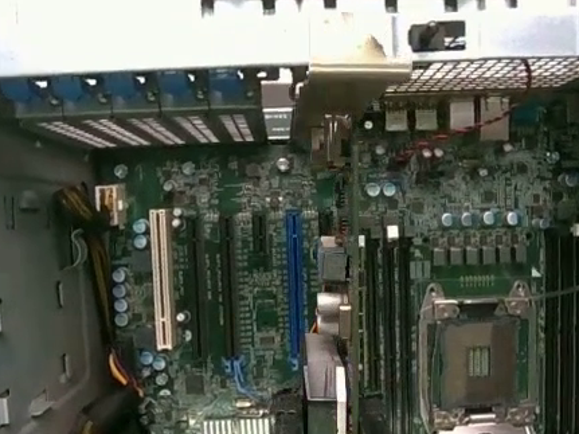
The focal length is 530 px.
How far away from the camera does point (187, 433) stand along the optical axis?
33.1 cm

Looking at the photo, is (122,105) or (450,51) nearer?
(450,51)

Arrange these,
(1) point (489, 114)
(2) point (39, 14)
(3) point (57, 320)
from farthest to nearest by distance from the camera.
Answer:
(2) point (39, 14)
(1) point (489, 114)
(3) point (57, 320)

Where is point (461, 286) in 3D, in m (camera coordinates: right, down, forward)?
(0.110, 0.045, 0.334)

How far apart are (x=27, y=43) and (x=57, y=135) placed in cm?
8.7

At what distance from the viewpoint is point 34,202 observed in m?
0.255

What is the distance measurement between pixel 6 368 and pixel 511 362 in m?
0.288

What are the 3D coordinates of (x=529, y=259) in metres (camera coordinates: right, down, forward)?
(0.155, 0.028, 0.335)

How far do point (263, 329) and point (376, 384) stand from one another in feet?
0.264

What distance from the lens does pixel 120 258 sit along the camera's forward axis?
1.092ft

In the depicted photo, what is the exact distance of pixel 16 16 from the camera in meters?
0.351

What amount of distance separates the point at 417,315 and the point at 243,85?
189 millimetres

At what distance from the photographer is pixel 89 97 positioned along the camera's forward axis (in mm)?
222

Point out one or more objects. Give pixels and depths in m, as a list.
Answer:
- thin flat black gpu card (327, 417): 0.128 m

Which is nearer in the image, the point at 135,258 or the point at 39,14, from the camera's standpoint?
the point at 135,258

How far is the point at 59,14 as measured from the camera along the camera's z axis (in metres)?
0.351

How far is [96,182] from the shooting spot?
0.334 meters

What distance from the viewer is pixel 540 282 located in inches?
13.19
